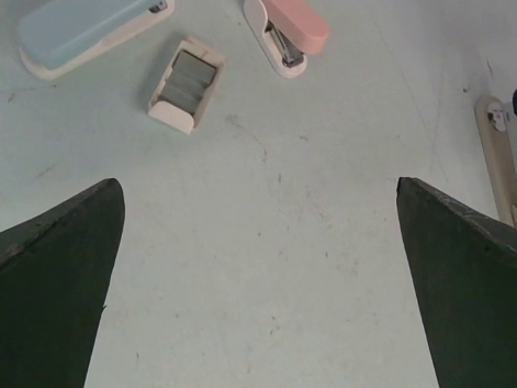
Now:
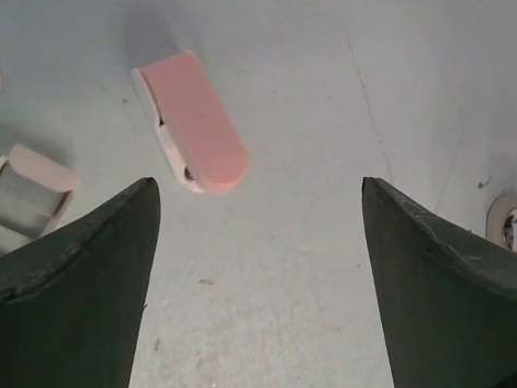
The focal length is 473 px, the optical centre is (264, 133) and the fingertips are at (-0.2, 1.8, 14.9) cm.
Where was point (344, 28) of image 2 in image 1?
out of view
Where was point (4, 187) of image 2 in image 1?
[179, 67]
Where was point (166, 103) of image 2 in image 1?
[276, 4]
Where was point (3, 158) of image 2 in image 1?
[180, 47]
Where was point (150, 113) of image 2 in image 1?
[259, 24]
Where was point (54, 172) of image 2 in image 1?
[211, 52]
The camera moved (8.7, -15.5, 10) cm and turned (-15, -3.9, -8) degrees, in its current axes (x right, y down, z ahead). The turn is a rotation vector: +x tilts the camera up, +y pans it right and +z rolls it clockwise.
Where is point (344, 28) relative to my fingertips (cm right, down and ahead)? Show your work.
In image 1: out of view, so can't triangulate
Depth ≈ 26.2 cm
Right of the camera = (x − centre x) × depth / focal length = (344 − 264) × 26.2 / 473 = 4.4 cm
Down from the camera = (y − centre y) × depth / focal length = (28 − 133) × 26.2 / 473 = -5.8 cm
Offset = (right, down, depth) − fingertips = (4.4, -5.8, 26.2) − (-0.2, 1.8, 14.9) = (4.6, -7.6, 11.3) cm
Between the fingers? no
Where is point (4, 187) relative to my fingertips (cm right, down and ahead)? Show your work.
In image 1: (179, 67)
Lens distortion: small
With the camera's turn undone = (179, 67) rotated by (15, 3.9, 8) degrees = (226, -76)
Shift in y = -76 − 187 = -263 px
Pixels from centre = -76 − 133 = -209 px
Depth = (focal length × move down − pixels from centre × move ahead) / shift = (473 × (-15.5) − (-209) × 10) / (-263) = (-7331.5 − (-2090)) / (-263) = -5241.5 / (-263) = 19.9 cm
Right of the camera = (x − centre x) × depth / focal length = (4 − 264) × 19.9 / 473 = -10.9 cm
Down from the camera = (y − centre y) × depth / focal length = (187 − 133) × 19.9 / 473 = 2.3 cm
Offset = (right, down, depth) − fingertips = (-10.9, 2.3, 19.9) − (-0.2, 1.8, 14.9) = (-10.7, 0.5, 5.0) cm
Between the fingers? no
